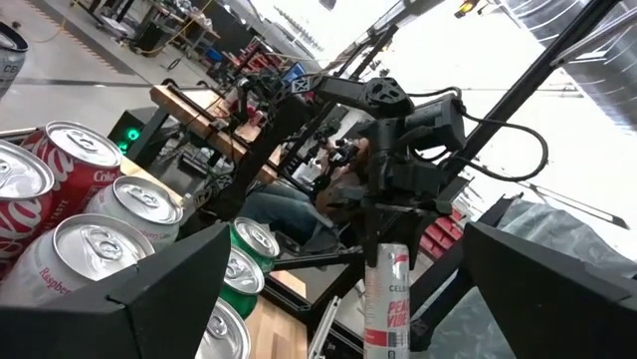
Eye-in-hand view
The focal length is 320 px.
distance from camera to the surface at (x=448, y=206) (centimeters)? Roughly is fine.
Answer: 46 cm, roughly.
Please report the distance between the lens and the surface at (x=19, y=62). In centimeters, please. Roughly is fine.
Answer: It's about 22 cm away.
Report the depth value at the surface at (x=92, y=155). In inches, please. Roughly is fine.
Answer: Maybe 10 in.
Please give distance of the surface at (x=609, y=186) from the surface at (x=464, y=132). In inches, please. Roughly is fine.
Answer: Around 150 in.
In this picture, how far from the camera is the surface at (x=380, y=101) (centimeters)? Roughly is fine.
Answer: That's 48 cm.
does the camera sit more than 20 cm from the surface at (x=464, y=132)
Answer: Yes.
